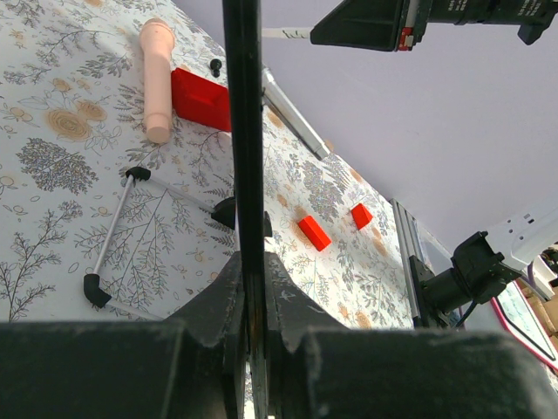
[request] Say which is more distant from the camera: the spot at (x=29, y=43) or the spot at (x=535, y=86).
[reply] the spot at (x=535, y=86)
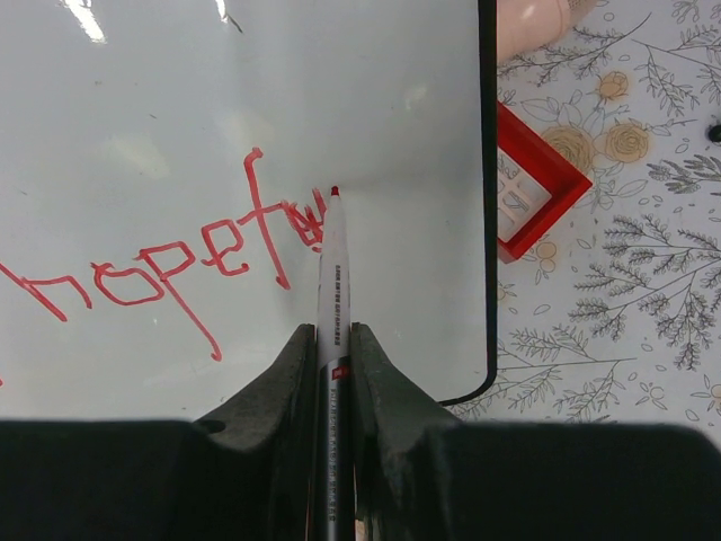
[request] Say which is more distant from the camera: the spot at (x=0, y=90) or the spot at (x=220, y=320).
[reply] the spot at (x=220, y=320)
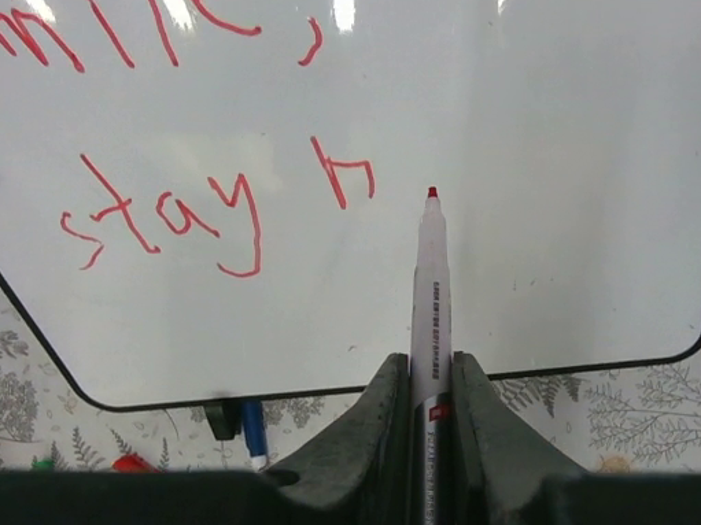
[request] Say which is more distant from the camera: the spot at (x=111, y=222) or the spot at (x=436, y=291).
[reply] the spot at (x=111, y=222)
